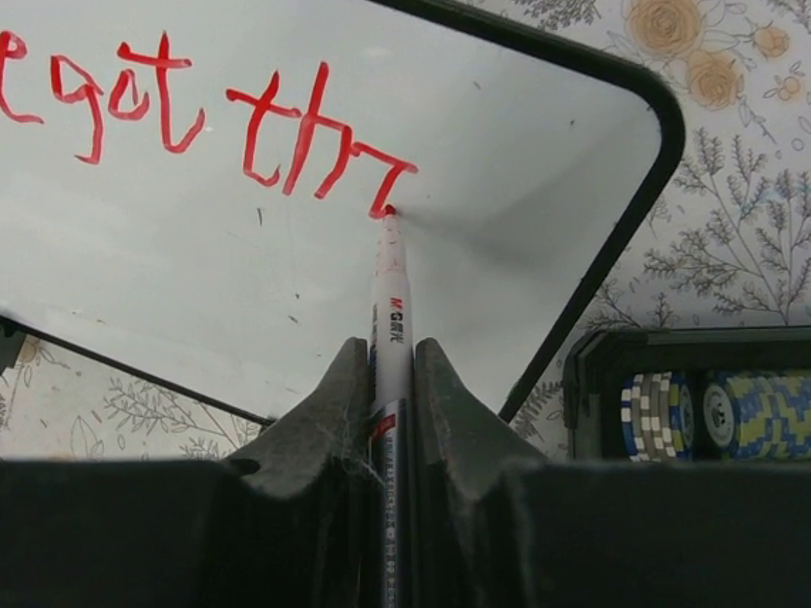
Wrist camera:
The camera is 323 millimetres above the tabletop.
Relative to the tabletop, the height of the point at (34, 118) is 121 millimetres.
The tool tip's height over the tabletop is 173 millimetres.
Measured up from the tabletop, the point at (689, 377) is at 43 millimetres.
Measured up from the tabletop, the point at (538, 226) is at 148 millimetres.
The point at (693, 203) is 0 millimetres above the tabletop.
